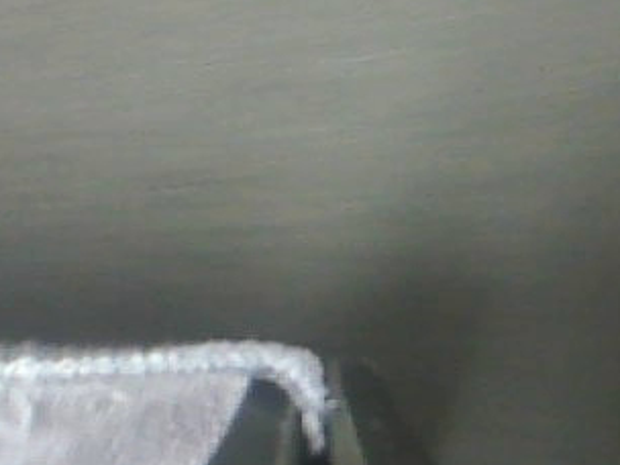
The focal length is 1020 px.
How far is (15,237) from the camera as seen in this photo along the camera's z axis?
0.192 m

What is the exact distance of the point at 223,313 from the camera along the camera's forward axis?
0.633 feet

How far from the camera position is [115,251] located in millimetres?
193

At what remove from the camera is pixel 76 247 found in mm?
192

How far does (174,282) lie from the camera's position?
7.60 inches

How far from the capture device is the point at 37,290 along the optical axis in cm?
19.1
